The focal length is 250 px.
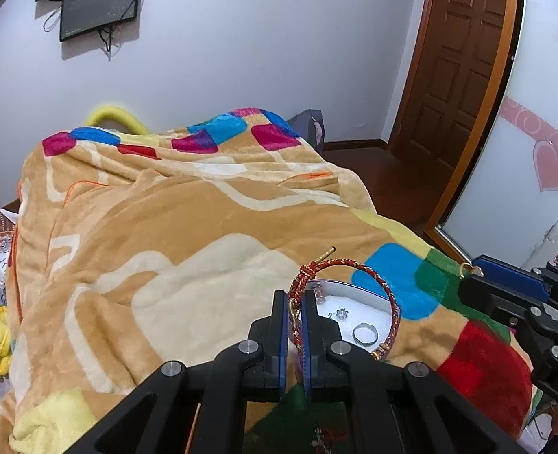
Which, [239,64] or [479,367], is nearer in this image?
[479,367]

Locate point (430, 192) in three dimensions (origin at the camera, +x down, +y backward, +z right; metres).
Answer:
(-0.263, -1.599, 1.111)

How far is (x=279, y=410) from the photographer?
15.0cm

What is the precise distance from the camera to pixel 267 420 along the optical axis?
14.3cm

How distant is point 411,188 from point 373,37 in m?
1.15

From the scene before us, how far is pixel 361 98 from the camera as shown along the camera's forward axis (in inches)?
65.39

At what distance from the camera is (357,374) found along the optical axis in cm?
6.3

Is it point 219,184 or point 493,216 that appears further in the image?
point 493,216

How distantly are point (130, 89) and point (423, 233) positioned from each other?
171.0cm

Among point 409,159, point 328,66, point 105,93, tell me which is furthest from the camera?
point 409,159

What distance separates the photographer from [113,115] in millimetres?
951

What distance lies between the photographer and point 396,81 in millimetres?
1657

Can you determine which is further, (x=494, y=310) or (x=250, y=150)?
(x=250, y=150)

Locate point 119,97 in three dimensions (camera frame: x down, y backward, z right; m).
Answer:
(-0.653, -0.943, -0.812)

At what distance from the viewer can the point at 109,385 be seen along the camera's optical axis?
0.443ft

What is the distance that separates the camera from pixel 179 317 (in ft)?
0.68

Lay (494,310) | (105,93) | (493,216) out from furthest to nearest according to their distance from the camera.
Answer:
(105,93)
(493,216)
(494,310)

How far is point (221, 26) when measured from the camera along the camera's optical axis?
3.098 feet

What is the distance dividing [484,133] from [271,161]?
0.92 metres

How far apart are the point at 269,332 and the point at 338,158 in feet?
6.10

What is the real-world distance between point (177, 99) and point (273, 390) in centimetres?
138.6

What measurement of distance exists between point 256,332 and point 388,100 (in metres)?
2.23

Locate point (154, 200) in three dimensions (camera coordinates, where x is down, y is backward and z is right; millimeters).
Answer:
(-34, -283, -155)
